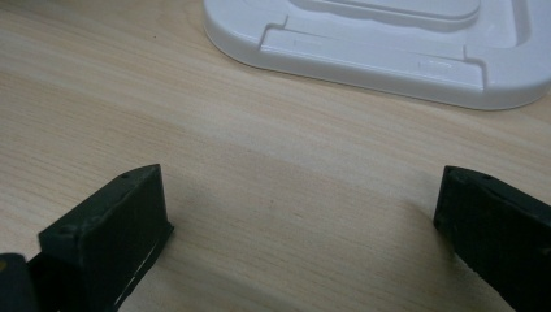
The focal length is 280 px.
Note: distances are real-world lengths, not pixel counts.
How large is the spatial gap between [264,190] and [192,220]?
2.7 centimetres

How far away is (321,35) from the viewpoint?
0.128 m

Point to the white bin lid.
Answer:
(390,44)

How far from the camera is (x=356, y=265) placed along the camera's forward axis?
9.1cm

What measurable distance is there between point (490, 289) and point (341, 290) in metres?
0.047

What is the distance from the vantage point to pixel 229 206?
10.0 cm

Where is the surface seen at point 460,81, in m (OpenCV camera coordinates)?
(0.076, -0.031, 0.115)

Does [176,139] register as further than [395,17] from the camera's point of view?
No

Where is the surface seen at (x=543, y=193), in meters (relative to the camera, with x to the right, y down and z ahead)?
(0.098, 0.014, 0.103)

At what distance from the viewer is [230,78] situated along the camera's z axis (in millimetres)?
128

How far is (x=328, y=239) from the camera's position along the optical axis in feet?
0.311

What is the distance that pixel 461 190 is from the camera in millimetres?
74

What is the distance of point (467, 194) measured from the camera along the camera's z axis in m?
0.072

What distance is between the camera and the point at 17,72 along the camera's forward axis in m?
0.130

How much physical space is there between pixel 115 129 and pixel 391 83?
0.387 feet

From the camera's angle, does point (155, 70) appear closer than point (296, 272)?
No

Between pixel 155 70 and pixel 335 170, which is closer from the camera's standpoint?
pixel 335 170
